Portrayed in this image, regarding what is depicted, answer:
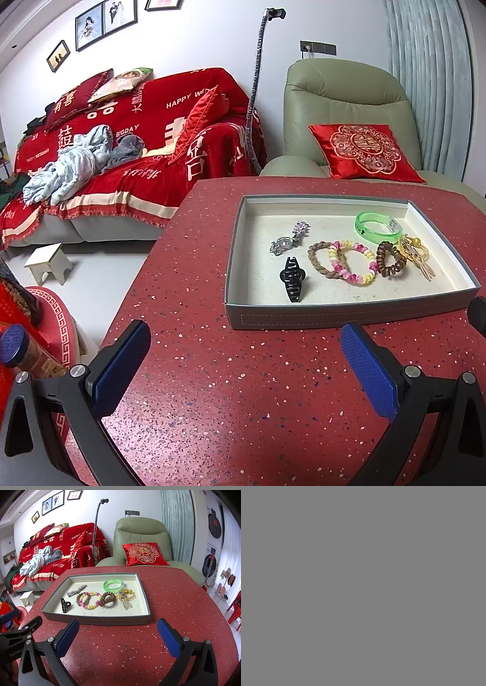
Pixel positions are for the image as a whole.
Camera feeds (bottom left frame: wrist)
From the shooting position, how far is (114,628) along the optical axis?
0.663 feet

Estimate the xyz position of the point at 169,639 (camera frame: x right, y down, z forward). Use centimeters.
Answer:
(4.8, 4.3, 6.8)

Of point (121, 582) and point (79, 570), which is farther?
point (79, 570)

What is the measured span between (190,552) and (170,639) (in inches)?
47.87

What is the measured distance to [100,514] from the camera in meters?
1.18

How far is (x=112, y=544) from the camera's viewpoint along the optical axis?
1.48 meters

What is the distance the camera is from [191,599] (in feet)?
0.86

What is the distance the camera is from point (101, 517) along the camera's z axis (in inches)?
47.84

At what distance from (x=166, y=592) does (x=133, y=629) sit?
19.7cm

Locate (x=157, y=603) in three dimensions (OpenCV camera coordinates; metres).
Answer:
(0.120, 0.031, 0.264)

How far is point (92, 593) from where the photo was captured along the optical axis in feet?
0.97

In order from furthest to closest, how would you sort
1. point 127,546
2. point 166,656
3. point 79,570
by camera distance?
point 127,546, point 79,570, point 166,656

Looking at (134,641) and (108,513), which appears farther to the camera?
(108,513)

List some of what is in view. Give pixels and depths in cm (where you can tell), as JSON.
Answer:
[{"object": "red speckled table", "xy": [120, 644], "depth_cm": 17.0}, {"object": "green bangle", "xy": [113, 585]}, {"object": "green armchair", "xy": [141, 534], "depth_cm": 98.8}, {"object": "grey tray", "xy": [96, 620], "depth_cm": 19.4}, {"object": "red blanket", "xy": [63, 550], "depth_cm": 124.1}, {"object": "red chair", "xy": [235, 610]}]

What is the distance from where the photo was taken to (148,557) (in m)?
0.78

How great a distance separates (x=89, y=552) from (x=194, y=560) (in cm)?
123.5

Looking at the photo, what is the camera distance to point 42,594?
12.69 inches

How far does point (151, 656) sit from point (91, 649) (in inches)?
4.83
